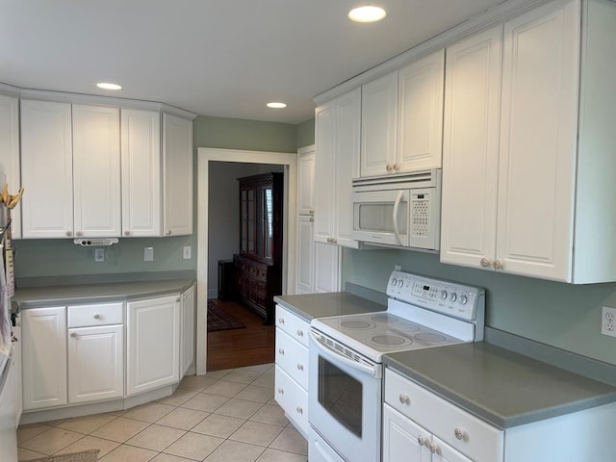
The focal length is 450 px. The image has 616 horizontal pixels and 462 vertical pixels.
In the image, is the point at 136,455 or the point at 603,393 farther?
the point at 136,455

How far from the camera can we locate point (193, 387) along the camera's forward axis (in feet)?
12.7

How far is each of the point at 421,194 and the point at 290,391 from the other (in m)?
1.64

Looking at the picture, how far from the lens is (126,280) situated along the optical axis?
3.86 metres

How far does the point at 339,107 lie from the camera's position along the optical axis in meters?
3.08

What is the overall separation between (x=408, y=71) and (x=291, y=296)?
1757 mm

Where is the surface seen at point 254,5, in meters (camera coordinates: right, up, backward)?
(-0.22, 0.93, -1.86)

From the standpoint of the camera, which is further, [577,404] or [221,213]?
[221,213]

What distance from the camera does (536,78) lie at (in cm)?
167

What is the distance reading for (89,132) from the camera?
3457mm

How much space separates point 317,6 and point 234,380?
3203mm

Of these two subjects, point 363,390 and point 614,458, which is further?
point 363,390

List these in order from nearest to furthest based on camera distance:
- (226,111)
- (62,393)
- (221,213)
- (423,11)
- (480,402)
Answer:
(480,402), (423,11), (62,393), (226,111), (221,213)

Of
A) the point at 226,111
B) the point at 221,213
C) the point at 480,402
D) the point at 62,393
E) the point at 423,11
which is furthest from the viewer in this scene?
the point at 221,213

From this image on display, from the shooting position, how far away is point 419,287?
258 centimetres

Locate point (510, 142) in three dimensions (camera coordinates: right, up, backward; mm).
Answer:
(799, 347, -1774)

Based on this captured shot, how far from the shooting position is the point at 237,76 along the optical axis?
2.87 metres

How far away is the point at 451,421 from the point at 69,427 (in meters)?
2.74

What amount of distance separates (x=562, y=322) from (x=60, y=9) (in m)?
2.50

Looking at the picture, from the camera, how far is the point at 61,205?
133 inches

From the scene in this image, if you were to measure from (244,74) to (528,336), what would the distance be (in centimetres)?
216

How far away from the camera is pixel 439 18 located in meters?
1.99

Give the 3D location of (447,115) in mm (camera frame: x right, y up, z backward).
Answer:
(652, 543, -2109)
